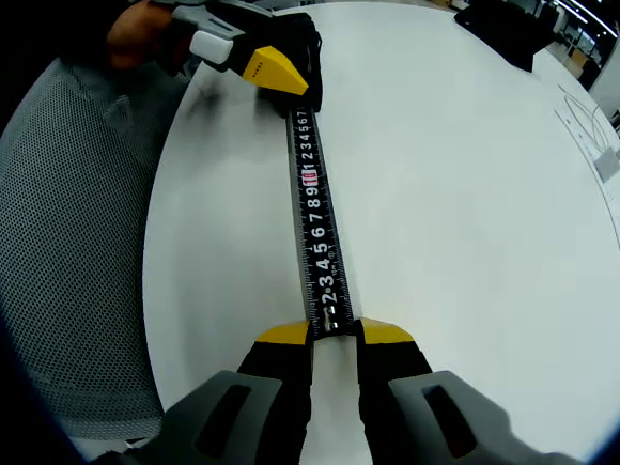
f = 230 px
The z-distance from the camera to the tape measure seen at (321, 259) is 13 centimetres.
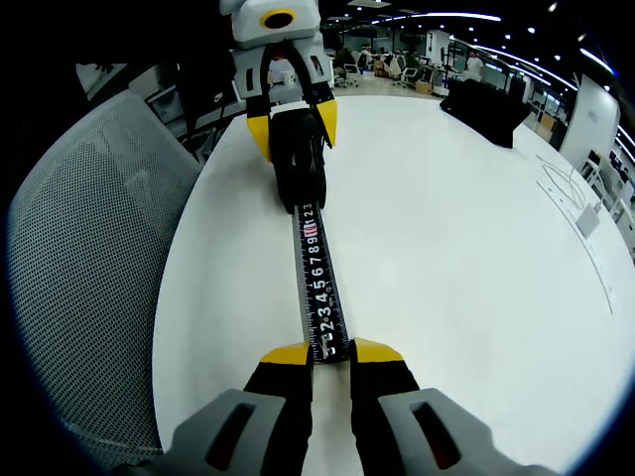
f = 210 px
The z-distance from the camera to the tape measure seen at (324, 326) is 12 centimetres.
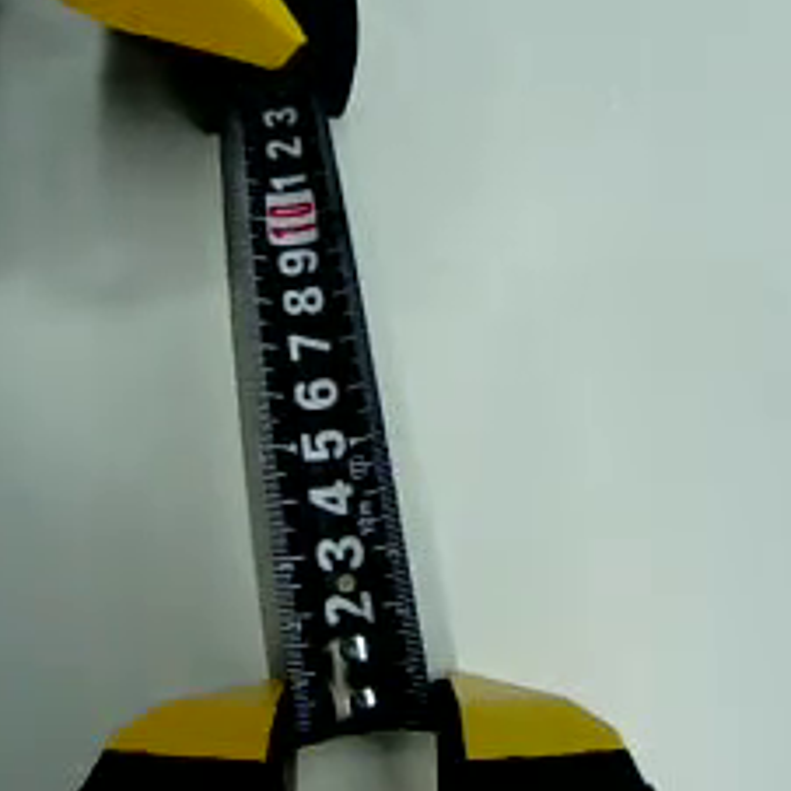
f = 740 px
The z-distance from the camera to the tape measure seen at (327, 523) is 12 centimetres.
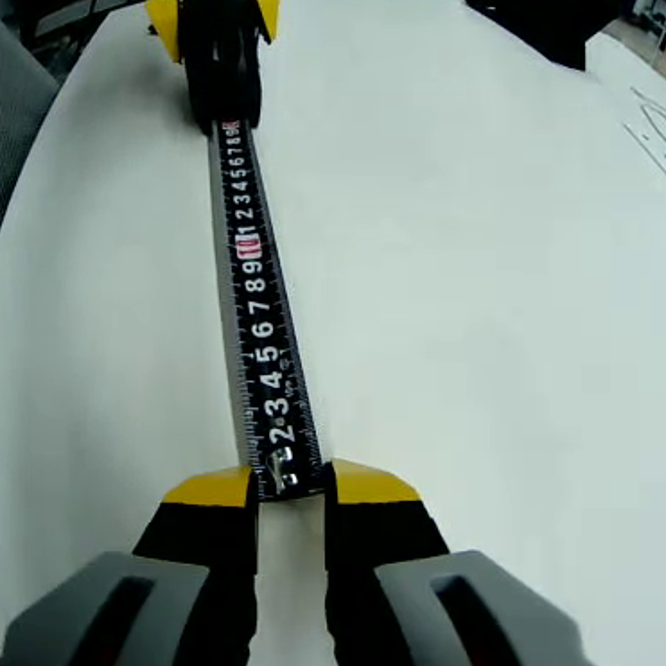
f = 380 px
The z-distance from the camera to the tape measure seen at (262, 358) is 14 centimetres.
